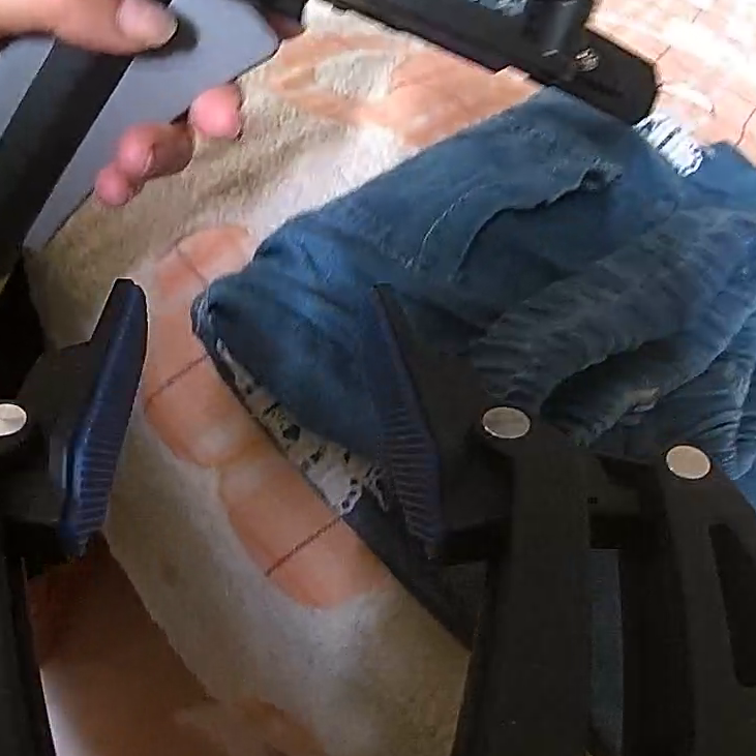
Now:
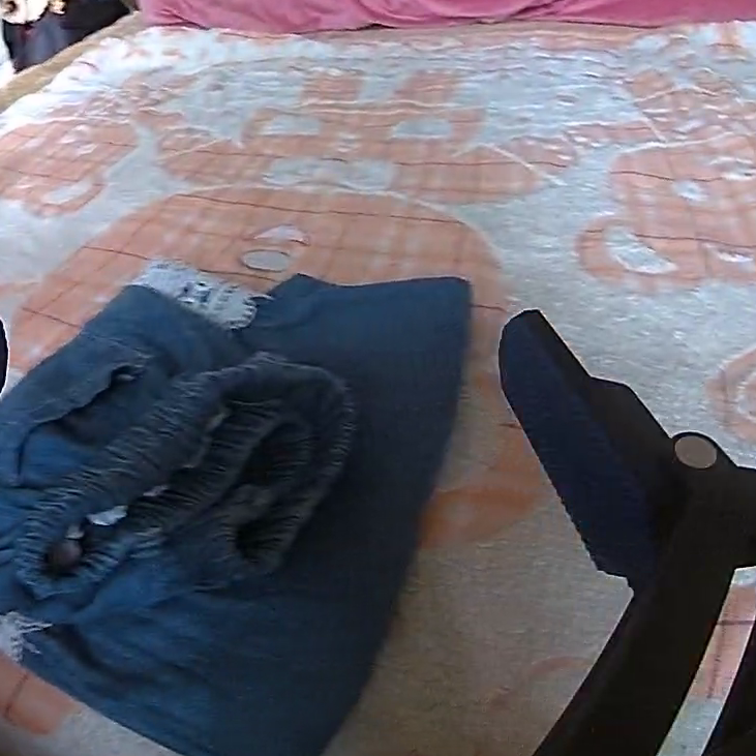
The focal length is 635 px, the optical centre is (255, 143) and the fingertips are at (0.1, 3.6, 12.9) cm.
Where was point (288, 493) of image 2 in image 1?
[753, 389]
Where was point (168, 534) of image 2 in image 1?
[659, 399]
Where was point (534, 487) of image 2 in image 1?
out of view
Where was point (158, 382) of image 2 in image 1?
[637, 203]
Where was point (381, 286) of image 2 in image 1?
out of view
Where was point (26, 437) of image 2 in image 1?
[488, 220]
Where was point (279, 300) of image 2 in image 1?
[716, 162]
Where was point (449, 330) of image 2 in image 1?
out of view
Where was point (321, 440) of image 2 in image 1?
out of view
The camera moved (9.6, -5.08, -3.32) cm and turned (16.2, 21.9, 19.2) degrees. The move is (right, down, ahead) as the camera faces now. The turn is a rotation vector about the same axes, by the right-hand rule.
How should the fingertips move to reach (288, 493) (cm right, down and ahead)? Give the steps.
Match in image 1: (753, 389)
Lens distortion: too large to triangulate
Depth ≈ 19.5 cm
Right of the camera ≈ 1.1 cm
Down from the camera ≈ 12.1 cm
From the fingertips = (right, down, depth) - fingertips = (1.1, 12.1, 19.5) - (0.1, 3.6, 12.9) = (1.0, 8.5, 6.6) cm
Between the fingers? no
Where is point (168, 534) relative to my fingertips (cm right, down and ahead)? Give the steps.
Match in image 1: (659, 399)
Lens distortion: too large to triangulate
Depth ≈ 18.1 cm
Right of the camera ≈ -2.9 cm
Down from the camera ≈ 13.0 cm
From the fingertips = (right, down, depth) - fingertips = (-2.9, 13.0, 18.1) - (0.1, 3.6, 12.9) = (-3.0, 9.4, 5.2) cm
Between the fingers? no
